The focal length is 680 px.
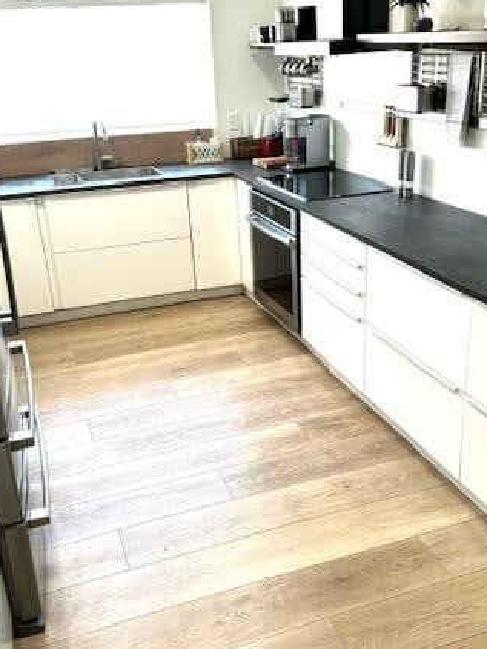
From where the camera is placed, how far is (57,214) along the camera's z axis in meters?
4.20

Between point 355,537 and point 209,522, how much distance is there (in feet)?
1.80

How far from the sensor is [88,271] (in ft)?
14.4

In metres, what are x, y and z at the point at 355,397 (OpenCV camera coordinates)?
(0.56, 0.37, 3.40)

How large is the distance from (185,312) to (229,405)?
1.33 metres

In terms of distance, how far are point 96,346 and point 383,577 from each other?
244 cm

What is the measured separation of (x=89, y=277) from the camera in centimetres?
442

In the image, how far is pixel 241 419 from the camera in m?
3.27

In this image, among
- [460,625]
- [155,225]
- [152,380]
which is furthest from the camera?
[155,225]

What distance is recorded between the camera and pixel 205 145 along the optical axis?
481 centimetres

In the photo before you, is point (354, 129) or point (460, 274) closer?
point (460, 274)

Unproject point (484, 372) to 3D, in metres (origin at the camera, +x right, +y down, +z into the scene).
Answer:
(0.81, 0.16, 2.27)

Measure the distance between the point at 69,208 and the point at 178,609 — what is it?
9.03ft

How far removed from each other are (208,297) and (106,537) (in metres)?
2.50

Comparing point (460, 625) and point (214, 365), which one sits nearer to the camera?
point (460, 625)

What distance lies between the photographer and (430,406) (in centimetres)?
264

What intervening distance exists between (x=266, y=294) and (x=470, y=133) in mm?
1645

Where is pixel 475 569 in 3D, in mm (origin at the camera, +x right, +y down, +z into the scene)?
(778, 822, 2268)

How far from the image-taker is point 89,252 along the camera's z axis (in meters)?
4.37

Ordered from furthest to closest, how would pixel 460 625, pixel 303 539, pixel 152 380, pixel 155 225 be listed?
pixel 155 225
pixel 152 380
pixel 303 539
pixel 460 625

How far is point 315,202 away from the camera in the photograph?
347 centimetres

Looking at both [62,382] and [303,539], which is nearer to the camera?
[303,539]

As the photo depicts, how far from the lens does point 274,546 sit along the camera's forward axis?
2.43 m
